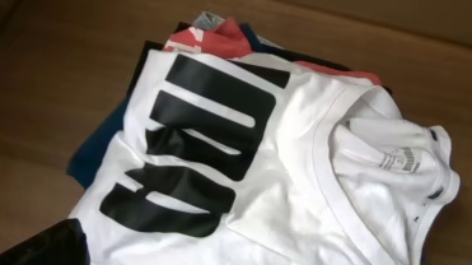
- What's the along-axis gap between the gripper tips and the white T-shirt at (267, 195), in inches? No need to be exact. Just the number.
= 6
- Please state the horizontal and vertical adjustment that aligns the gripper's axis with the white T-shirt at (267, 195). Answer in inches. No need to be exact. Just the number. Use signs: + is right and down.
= -1, 4
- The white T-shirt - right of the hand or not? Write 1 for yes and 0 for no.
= 0
